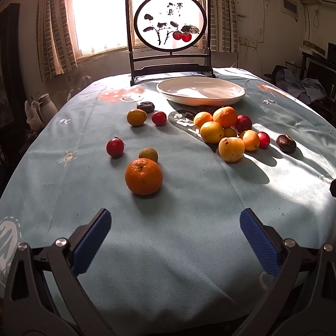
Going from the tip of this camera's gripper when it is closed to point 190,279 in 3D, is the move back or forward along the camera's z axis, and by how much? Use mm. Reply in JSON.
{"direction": "back", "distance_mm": 20}

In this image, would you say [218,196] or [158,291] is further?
[218,196]

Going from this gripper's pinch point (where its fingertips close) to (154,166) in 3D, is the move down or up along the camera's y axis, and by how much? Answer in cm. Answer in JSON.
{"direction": "up", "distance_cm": 3.4}

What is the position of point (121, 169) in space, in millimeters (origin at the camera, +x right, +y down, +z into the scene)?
(-70, 2, 231)

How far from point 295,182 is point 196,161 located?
6.24 inches

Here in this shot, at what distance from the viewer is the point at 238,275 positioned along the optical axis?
106mm

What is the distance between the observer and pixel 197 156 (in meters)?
0.242

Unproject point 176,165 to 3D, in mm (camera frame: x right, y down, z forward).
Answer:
(12, -4, 231)

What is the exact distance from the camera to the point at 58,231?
0.510ft

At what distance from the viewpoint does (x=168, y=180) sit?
21.1cm

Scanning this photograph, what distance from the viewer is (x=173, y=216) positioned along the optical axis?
6.69 inches

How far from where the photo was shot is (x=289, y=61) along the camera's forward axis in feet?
3.207

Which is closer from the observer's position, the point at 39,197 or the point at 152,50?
the point at 39,197

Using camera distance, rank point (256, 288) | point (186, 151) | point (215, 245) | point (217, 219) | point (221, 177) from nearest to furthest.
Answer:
point (256, 288)
point (215, 245)
point (217, 219)
point (221, 177)
point (186, 151)

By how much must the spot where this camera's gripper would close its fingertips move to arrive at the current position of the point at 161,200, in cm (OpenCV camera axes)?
(-1.3, 0.7, 5.6)

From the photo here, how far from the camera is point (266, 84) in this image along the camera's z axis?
529mm

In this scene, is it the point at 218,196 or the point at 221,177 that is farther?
the point at 221,177

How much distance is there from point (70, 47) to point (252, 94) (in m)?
1.286

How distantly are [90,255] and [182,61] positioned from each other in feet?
4.471

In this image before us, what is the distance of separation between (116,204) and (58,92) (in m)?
1.452

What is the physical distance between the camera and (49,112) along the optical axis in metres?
0.791

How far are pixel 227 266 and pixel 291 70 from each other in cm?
177.6

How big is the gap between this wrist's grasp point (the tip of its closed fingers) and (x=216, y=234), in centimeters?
5.9

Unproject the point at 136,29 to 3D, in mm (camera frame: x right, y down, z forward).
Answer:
(-143, -585, 476)

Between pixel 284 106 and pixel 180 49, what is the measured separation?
18.63 inches

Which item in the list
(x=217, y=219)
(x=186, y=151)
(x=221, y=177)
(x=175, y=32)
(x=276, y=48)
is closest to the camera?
(x=217, y=219)

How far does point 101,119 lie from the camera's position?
35.3cm
